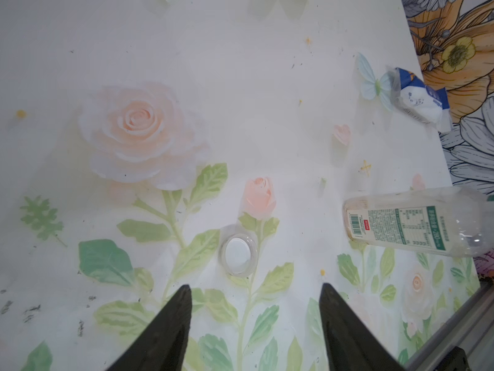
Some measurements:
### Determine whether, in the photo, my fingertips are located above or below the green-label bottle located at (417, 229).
below

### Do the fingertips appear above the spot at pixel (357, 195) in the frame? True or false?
false

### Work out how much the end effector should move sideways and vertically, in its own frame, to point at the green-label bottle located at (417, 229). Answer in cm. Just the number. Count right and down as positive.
[+16.5, +5.3]

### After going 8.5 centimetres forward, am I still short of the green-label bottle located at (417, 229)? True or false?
true

